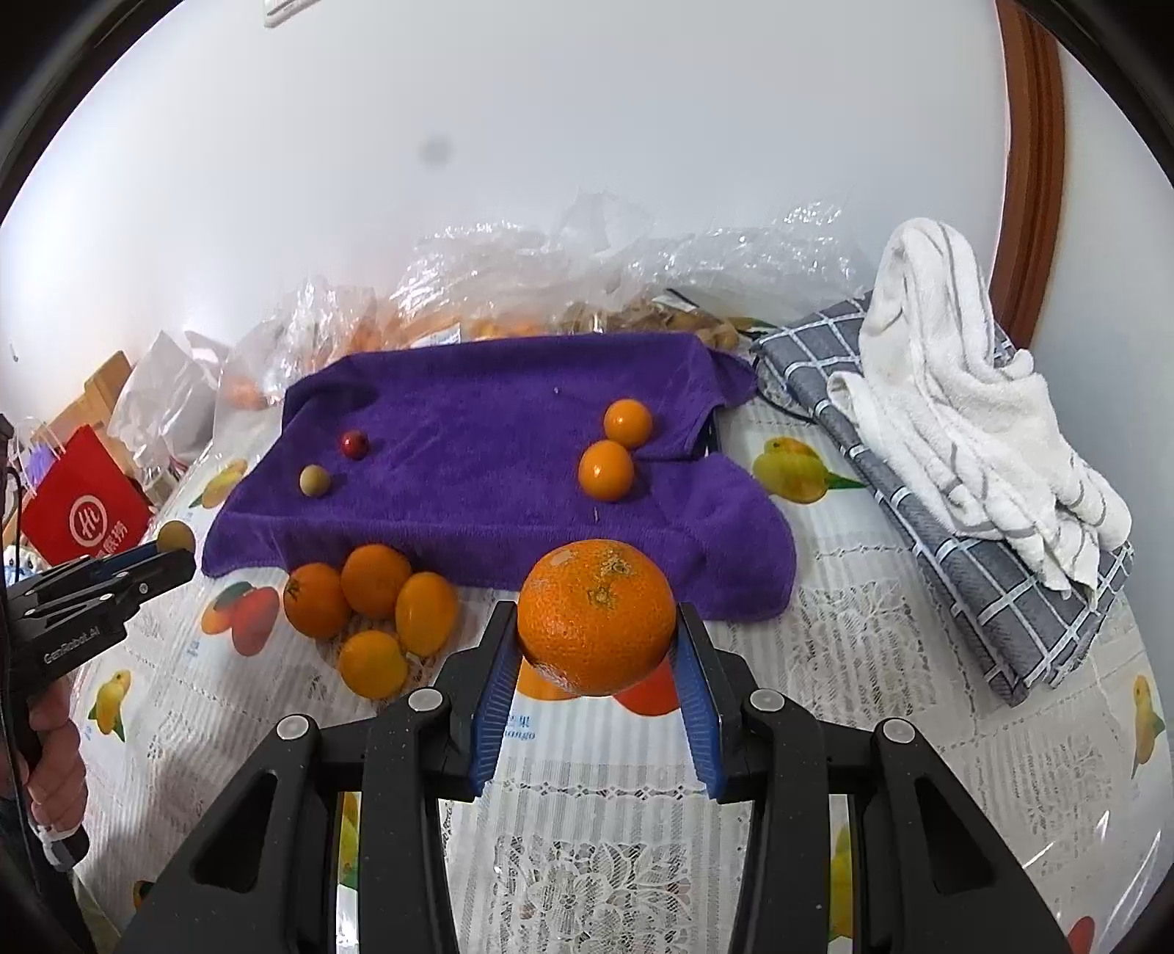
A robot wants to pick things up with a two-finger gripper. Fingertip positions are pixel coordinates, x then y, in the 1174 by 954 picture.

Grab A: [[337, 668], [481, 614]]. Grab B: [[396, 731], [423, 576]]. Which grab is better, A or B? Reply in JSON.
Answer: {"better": "A", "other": "blocked"}

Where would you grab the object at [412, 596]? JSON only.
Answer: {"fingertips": [[344, 697], [473, 593]]}

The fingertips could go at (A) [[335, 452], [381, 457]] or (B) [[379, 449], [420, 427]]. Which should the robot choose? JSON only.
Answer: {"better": "A", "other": "misses"}

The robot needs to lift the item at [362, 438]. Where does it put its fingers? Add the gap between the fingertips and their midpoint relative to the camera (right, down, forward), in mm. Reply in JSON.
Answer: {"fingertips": [[332, 470], [386, 436]], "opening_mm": 52, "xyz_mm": [-187, -36, 318]}

